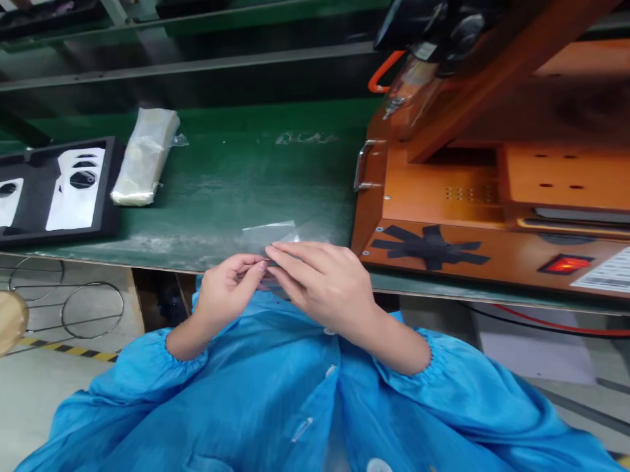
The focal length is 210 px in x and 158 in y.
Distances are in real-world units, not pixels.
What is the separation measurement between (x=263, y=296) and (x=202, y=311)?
220mm

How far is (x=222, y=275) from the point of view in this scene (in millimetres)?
226

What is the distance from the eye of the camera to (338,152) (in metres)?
0.43

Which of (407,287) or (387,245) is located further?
(407,287)

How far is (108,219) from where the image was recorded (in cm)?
30.5

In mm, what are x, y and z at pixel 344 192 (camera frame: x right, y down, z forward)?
(44, -99, 404)

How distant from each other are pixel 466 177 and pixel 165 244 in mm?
432

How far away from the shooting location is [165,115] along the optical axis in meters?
0.37

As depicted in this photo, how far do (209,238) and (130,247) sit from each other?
0.15 m

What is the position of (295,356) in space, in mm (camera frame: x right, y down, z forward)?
(-27, 209, 280)

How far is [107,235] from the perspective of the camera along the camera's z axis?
30.1cm

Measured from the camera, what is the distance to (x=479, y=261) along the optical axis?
12.64 inches

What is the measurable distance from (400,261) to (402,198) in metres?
0.10

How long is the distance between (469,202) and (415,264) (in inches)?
4.17

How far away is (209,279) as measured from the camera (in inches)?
8.71

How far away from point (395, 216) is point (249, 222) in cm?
21.0

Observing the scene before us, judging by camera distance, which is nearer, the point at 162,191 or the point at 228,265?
the point at 228,265

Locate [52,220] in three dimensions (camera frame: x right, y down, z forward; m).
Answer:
(-0.491, -0.042, 0.263)

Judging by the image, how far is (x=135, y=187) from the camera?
29.7 cm

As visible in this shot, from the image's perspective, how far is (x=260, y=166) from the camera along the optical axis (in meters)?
0.40

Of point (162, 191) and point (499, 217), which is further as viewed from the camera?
point (162, 191)
